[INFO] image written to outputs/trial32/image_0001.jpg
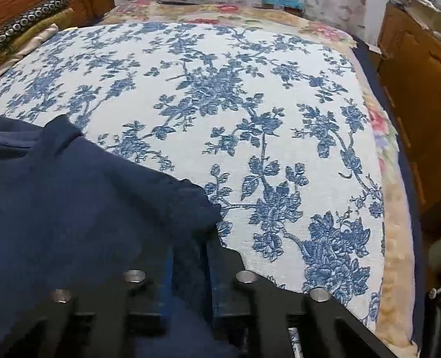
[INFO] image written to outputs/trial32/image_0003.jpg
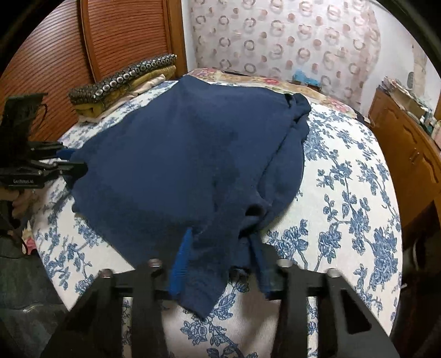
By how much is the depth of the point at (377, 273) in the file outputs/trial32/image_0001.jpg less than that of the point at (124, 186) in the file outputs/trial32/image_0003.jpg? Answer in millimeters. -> 47 mm
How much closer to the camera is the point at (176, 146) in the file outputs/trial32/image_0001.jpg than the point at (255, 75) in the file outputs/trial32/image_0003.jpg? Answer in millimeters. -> 1539 mm
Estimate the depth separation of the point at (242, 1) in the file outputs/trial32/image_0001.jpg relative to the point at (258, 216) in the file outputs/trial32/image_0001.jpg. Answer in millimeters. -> 1470 mm
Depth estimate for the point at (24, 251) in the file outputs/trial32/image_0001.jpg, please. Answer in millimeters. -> 114 mm
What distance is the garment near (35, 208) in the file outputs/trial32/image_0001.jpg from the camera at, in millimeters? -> 133 mm
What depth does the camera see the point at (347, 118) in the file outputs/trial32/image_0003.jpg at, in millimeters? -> 302 mm
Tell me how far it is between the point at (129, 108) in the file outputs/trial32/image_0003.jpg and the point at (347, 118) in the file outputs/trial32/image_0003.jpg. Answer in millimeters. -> 516 mm
